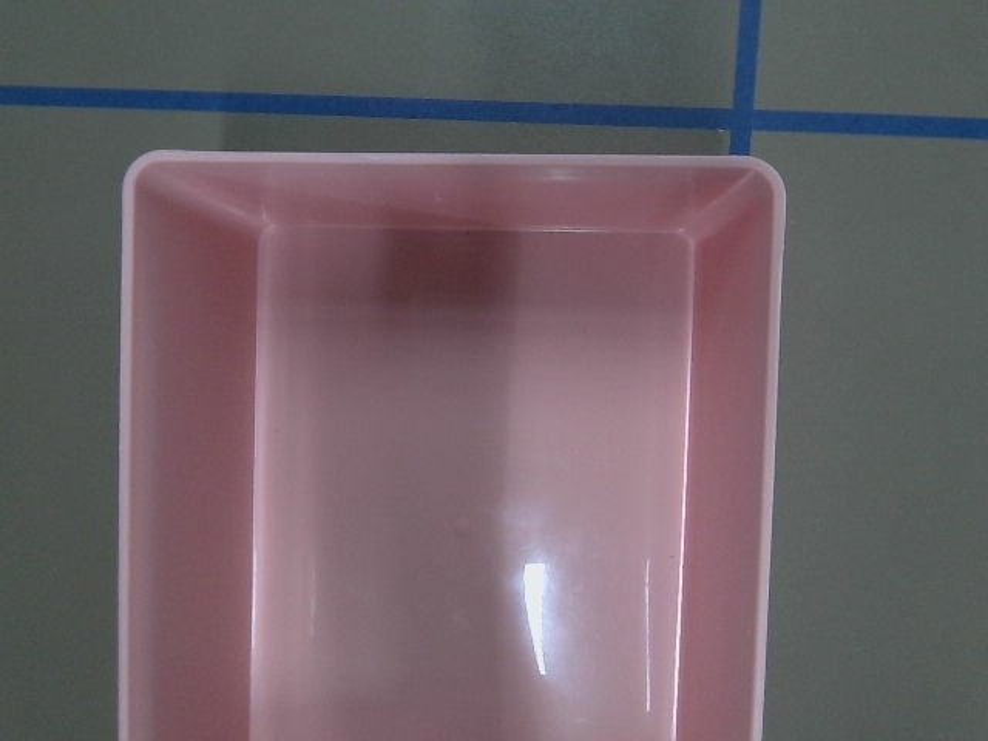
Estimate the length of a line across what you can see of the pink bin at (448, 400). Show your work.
Actual size ≈ 24.7 cm
Edge pixels: (121, 445), (772, 452)
Size in pixels = sqrt((772 - 121)^2 + (452 - 445)^2) = 651 px
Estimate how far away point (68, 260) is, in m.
0.379
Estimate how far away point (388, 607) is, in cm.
37.2
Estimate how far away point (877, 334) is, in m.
0.353
